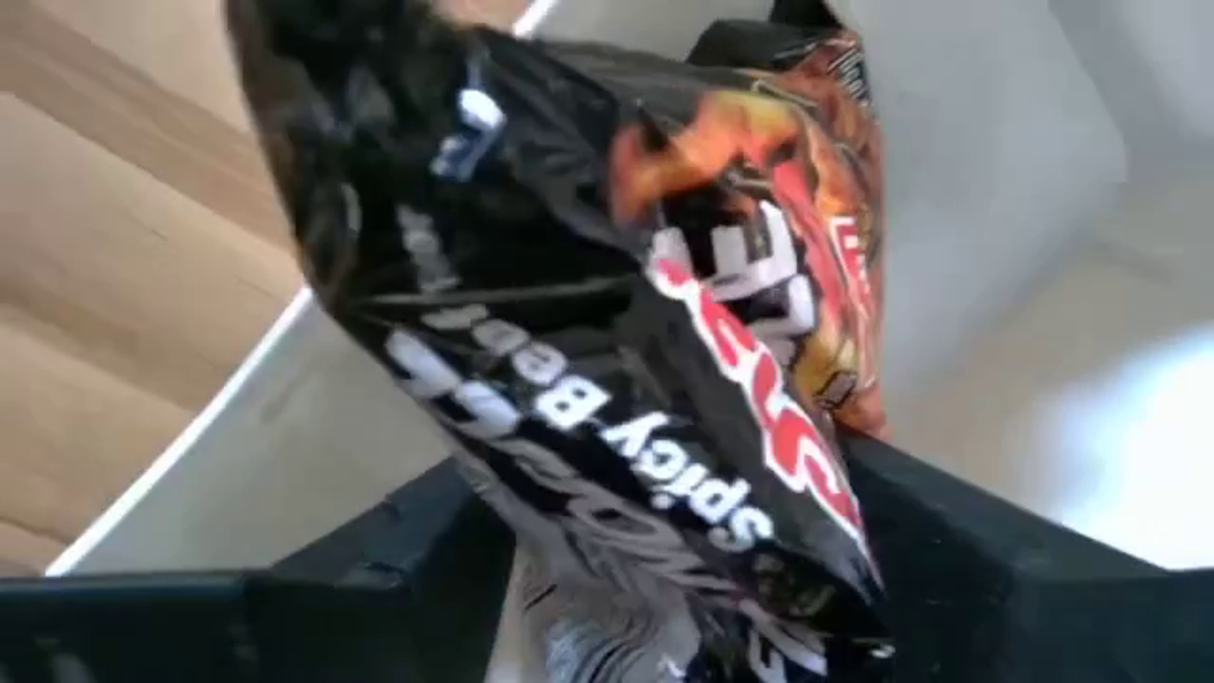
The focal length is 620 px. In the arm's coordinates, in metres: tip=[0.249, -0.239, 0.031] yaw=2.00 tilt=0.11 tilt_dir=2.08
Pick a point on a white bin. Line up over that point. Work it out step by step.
White bin: at (1063, 247)
Where the gripper would land: (679, 447)
Gap right in the picture ≈ 0.104 m
Gap up in the picture ≈ 0.026 m
Picture right, in the arm's axes = (cos(yaw), sin(yaw)) = (cos(2.00), sin(2.00)) = (-0.416, 0.909)
Picture up, in the arm's axes = (-sin(yaw), cos(yaw)) = (-0.909, -0.416)
Move = gap right * picture right + gap up * picture up = 0.104 * (-0.416, 0.909) + 0.026 * (-0.909, -0.416) = (-0.067, 0.084) m
Goal = tip + move = (0.249, -0.239) + (-0.067, 0.084) = (0.182, -0.155) m
Length of the move = sqrt((-0.067)^2 + 0.084^2) = 0.107 m
Already lined up (within 0.02 m)? 0.107 >= 0.02, so no
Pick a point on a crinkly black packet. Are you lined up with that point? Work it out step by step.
Crinkly black packet: at (626, 361)
Where the gripper would land: (679, 447)
Gap right in the picture ≈ -0.014 m
Gap up in the picture ≈ 0.032 m
Picture right, in the arm's axes = (cos(yaw), sin(yaw)) = (cos(2.00), sin(2.00)) = (-0.416, 0.909)
Picture up, in the arm's axes = (-sin(yaw), cos(yaw)) = (-0.909, -0.416)
Move = gap right * picture right + gap up * picture up = -0.014 * (-0.416, 0.909) + 0.032 * (-0.909, -0.416) = (-0.023, -0.026) m
Goal = tip + move = (0.249, -0.239) + (-0.023, -0.026) = (0.226, -0.265) m
Length of the move = sqrt((-0.023)^2 + (-0.026)^2) = 0.035 m
Lined up (within 0.02 m)? 0.035 >= 0.02, so no
